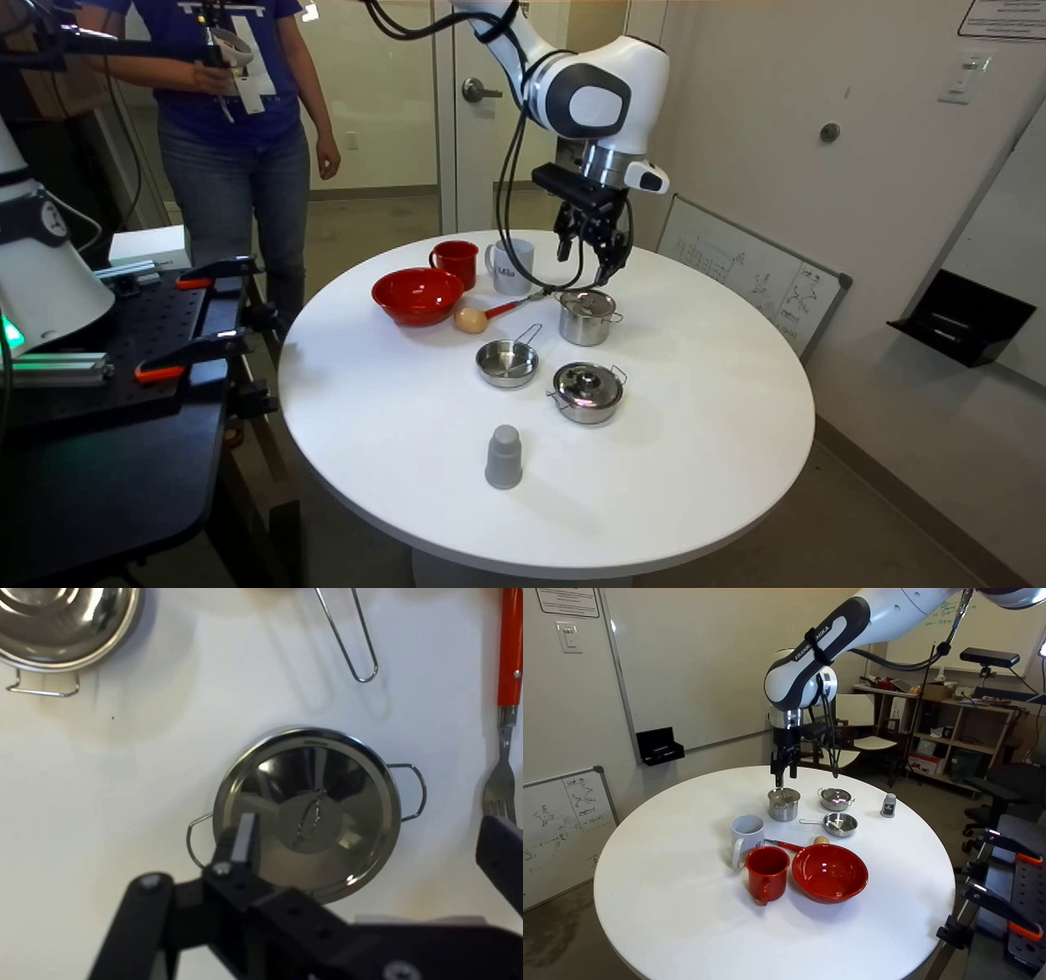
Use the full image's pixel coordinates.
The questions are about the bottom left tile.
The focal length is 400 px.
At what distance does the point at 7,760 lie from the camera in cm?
27.2

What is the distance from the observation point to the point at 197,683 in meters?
0.258

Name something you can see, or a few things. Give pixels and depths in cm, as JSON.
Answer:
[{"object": "lid", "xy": [281, 776], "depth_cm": 21.9}]

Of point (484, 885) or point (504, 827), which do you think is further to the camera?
point (484, 885)

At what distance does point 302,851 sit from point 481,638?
0.178 m

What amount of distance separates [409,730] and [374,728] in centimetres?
2.5

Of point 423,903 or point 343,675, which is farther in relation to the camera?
point 423,903

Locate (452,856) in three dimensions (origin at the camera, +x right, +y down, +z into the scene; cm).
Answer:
(14.1, 5.4, 28.5)

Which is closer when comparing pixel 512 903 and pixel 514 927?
pixel 512 903

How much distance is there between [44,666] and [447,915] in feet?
1.036

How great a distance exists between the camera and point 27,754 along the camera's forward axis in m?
0.271

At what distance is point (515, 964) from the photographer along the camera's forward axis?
0.238 ft

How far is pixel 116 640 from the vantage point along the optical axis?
0.227 meters

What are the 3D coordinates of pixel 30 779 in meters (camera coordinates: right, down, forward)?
(-0.151, -0.003, 0.275)

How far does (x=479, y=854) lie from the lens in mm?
155

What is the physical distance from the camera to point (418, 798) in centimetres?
27.4

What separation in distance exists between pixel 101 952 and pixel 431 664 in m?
0.246

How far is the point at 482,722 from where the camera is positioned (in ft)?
0.851
